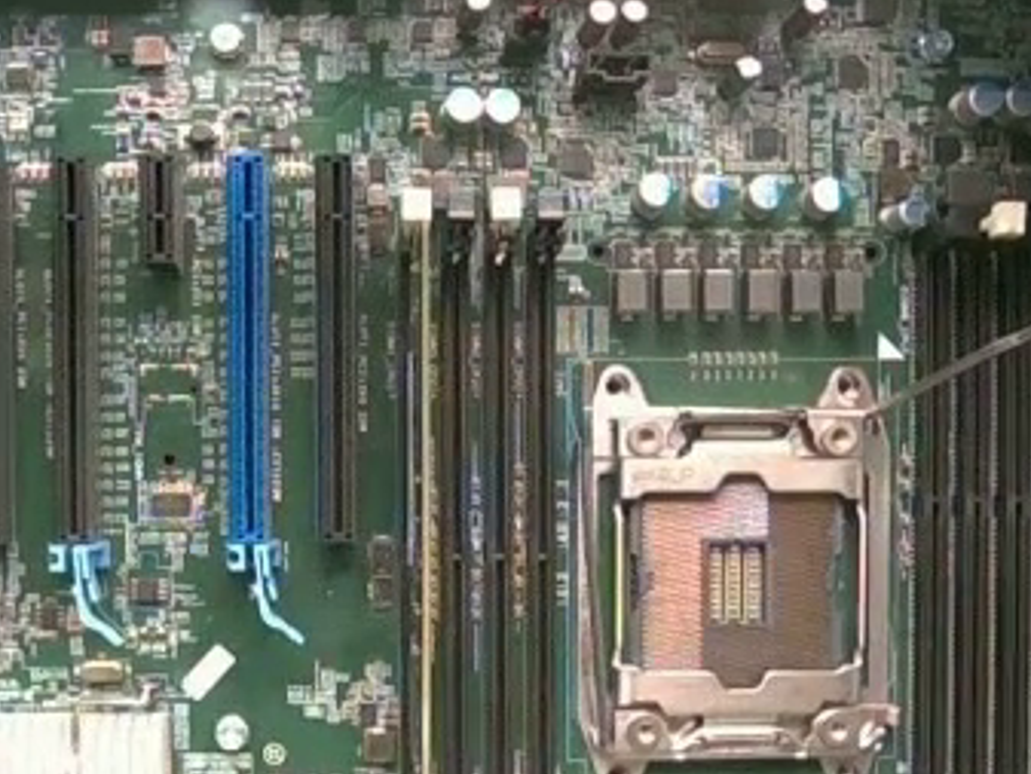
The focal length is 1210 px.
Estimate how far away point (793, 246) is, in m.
0.293
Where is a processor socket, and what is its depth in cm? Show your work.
Location: (738, 595)
Opposite edges: (738, 408), (738, 760)
Span in the image = 760 - 408 = 352 px
Real span ≈ 8.5 cm
Depth = focal length × real span / span in the image = 1210 × 8.5 / 352 = 29.2 cm
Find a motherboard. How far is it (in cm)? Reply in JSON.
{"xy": [432, 481], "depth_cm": 29.2}
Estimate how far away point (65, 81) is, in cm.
29.1
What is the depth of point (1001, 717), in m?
0.294
